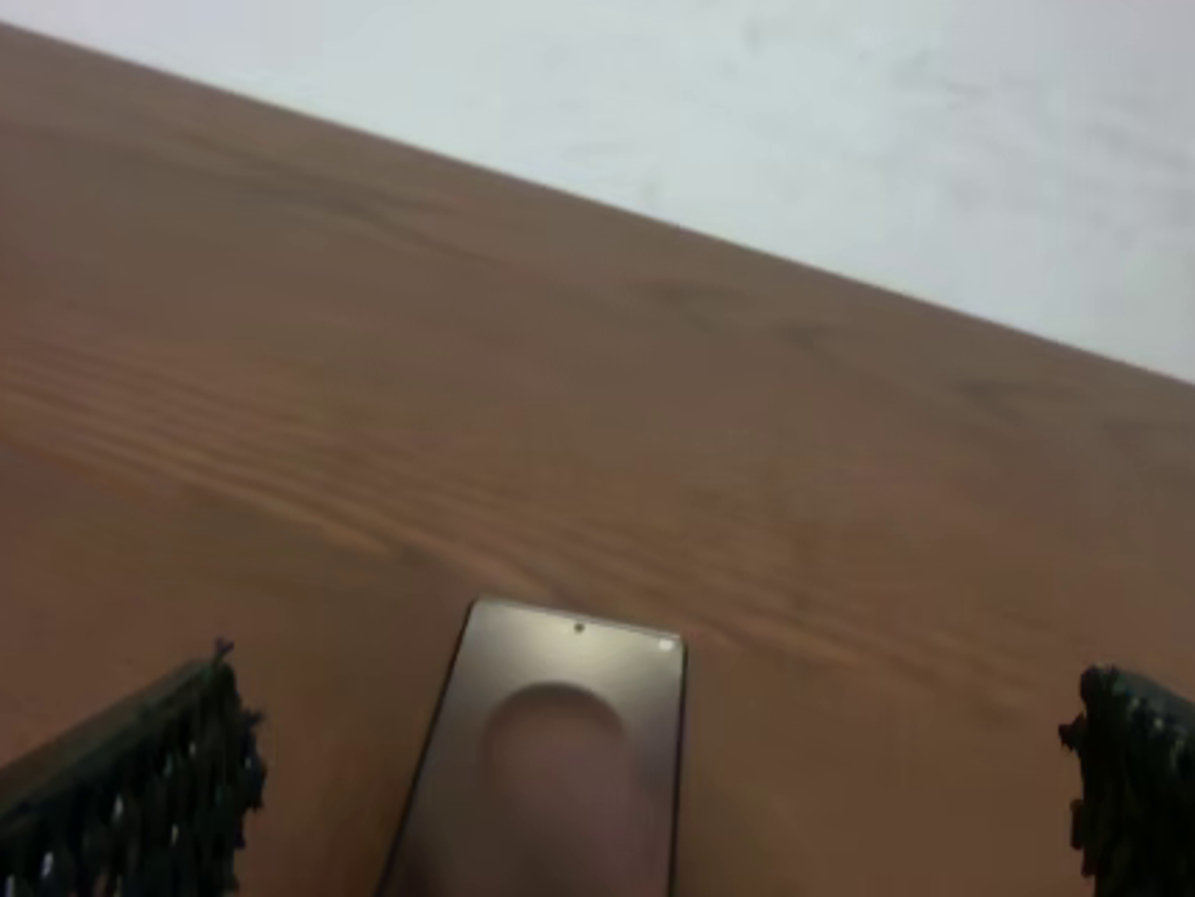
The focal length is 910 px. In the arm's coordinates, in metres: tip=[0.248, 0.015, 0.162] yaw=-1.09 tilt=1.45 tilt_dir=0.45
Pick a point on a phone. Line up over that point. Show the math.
Phone: at (555, 759)
Going straight down, the gripper lands: below the image
Error right in the image ≈ 0.006 m
Error up in the image ≈ 0.111 m
Image right, in the arm's axes = (cos(yaw), sin(yaw)) = (cos(-1.09), sin(-1.09)) = (0.462, -0.887)
Image up, in the arm's axes = (-sin(yaw), cos(yaw)) = (0.887, 0.462)
Move = error right * image right + error up * image up = 0.006 * (0.462, -0.887) + 0.111 * (0.887, 0.462) = (0.101, 0.046) m
Goal = tip + move = (0.248, 0.015) + (0.101, 0.046) = (0.349, 0.061) m
Length of the move = sqrt(0.101^2 + 0.046^2) = 0.111 m
Already lined up (within 0.02 m)? 0.111 >= 0.02, so no
